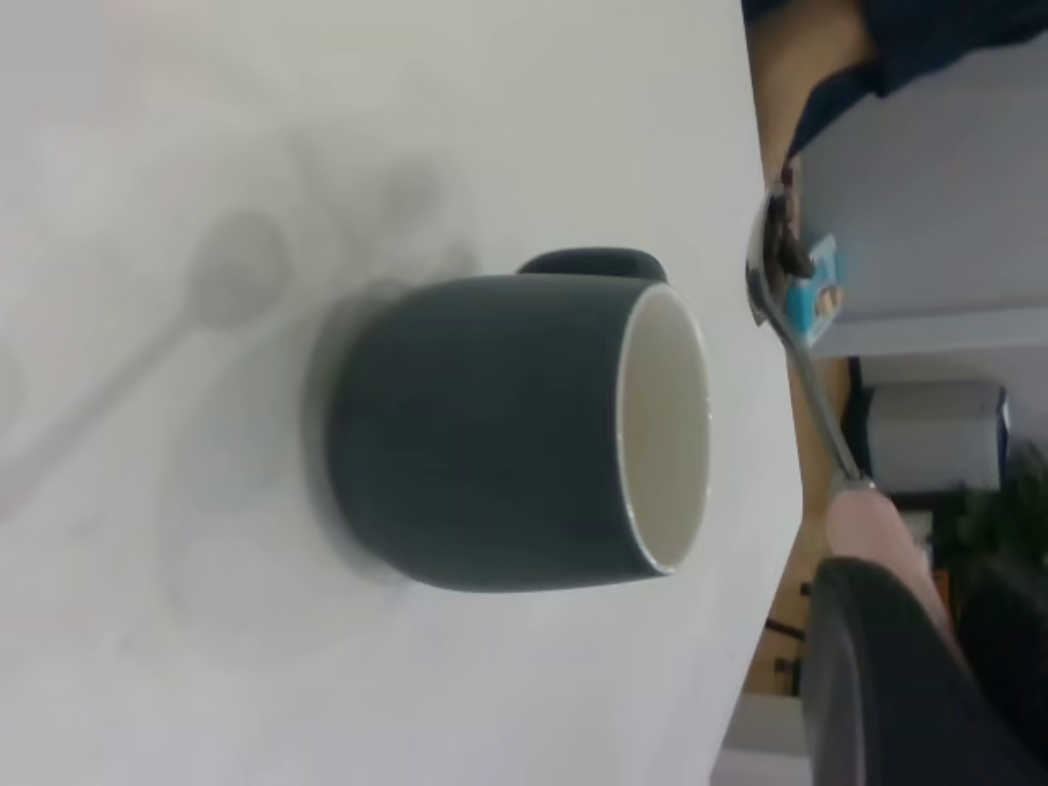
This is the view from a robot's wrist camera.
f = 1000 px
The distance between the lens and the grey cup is 9.8 inches.
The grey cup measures 4.6 inches across.
